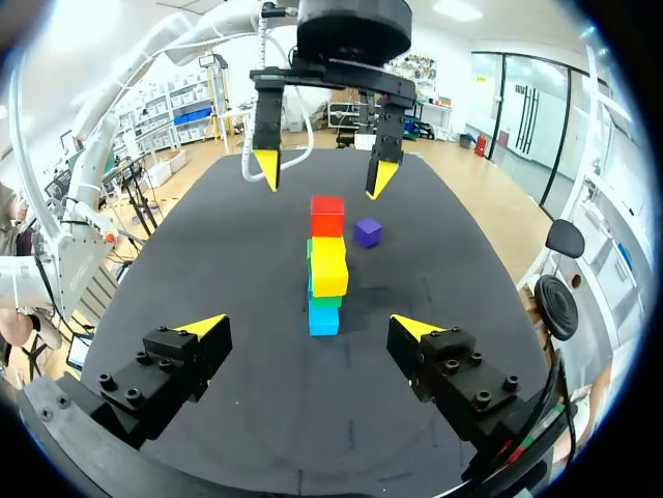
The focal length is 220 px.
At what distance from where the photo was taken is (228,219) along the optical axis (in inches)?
15.37

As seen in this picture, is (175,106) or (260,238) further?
(175,106)

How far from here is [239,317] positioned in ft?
0.791

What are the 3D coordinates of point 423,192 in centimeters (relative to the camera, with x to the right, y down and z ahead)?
(24.6, -11.5, 46.2)

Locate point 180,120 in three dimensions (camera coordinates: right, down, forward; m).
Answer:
(-2.758, -2.436, 3.283)

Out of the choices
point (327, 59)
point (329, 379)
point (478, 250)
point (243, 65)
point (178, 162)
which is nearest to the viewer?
point (327, 59)

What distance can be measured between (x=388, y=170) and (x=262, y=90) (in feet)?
0.409

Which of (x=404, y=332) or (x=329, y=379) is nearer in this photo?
(x=404, y=332)

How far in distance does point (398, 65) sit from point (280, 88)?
4.686 m

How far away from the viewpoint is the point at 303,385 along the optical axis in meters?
0.183

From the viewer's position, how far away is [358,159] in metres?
0.602

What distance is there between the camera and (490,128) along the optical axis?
3044 millimetres

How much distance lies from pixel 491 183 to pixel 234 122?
14.397 feet

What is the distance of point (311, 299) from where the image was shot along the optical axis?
228mm

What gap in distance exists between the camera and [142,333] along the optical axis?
0.679ft

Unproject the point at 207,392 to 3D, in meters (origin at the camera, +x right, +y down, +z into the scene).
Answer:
(-0.115, 0.158, 0.168)

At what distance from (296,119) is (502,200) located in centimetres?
357.7

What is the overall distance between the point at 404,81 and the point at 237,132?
433.4 cm

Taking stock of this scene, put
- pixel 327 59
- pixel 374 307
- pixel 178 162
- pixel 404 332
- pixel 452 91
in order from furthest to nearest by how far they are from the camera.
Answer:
1. pixel 452 91
2. pixel 178 162
3. pixel 374 307
4. pixel 327 59
5. pixel 404 332

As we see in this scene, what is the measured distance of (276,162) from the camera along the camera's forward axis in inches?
6.52

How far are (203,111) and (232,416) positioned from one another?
4.644 meters

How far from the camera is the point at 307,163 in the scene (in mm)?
574

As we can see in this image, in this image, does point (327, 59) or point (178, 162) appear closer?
point (327, 59)
